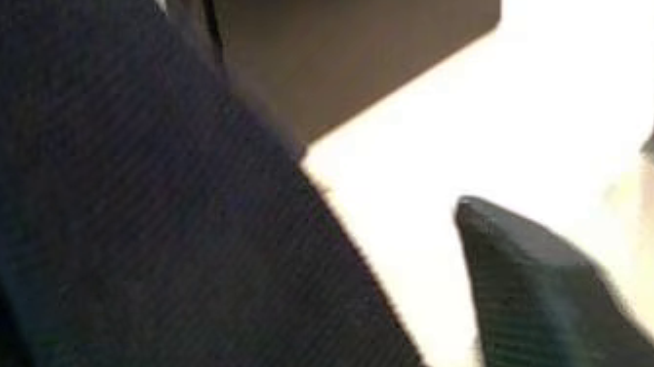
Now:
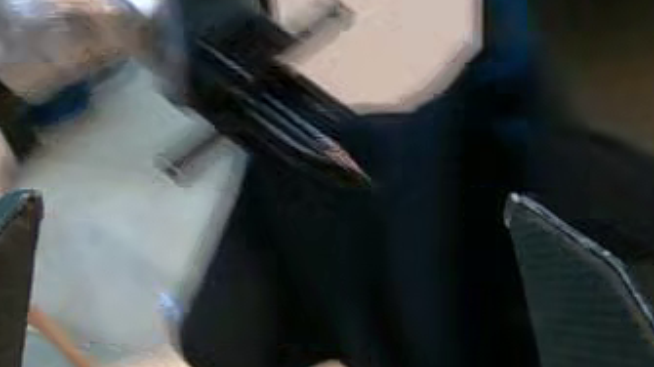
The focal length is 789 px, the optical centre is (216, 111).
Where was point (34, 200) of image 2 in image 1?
on the gripper
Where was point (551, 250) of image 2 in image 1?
on the gripper
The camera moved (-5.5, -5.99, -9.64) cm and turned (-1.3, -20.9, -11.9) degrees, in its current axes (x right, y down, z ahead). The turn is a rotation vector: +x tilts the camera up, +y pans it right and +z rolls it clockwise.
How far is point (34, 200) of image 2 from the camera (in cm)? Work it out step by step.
Match in image 1: it moves with the camera, so can't triangulate
Depth: about 11.0 cm
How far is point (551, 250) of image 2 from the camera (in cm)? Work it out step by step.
Match in image 1: it moves with the camera, so can't triangulate
Depth: about 9.6 cm
